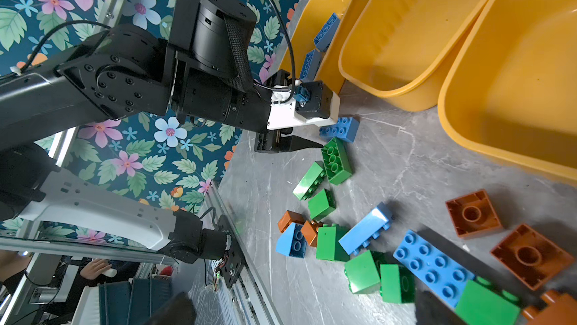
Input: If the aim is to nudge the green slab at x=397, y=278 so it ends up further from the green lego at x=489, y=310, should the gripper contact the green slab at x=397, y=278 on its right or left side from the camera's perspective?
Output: Right
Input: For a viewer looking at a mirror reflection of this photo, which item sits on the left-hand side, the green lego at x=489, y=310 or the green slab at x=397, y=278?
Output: The green lego
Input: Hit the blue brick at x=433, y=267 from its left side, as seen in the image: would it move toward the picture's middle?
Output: No
